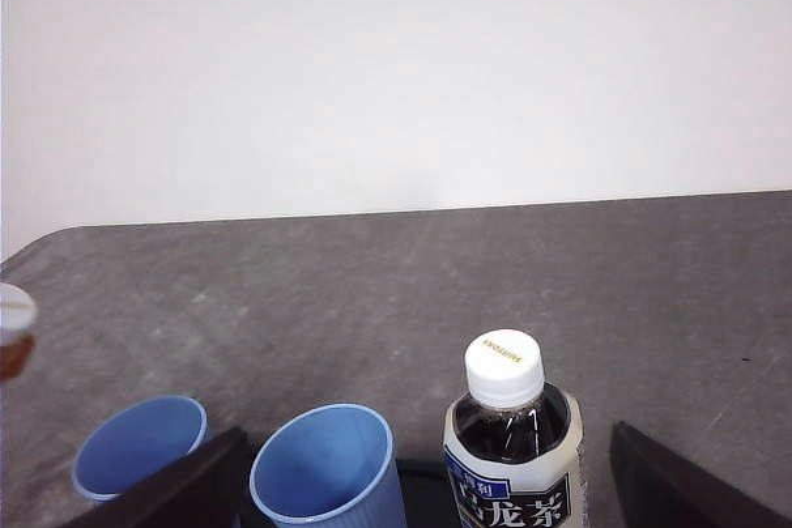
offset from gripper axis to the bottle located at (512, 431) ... 1.3 inches right, 2.4 inches down
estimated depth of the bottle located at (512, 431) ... 9.2 inches
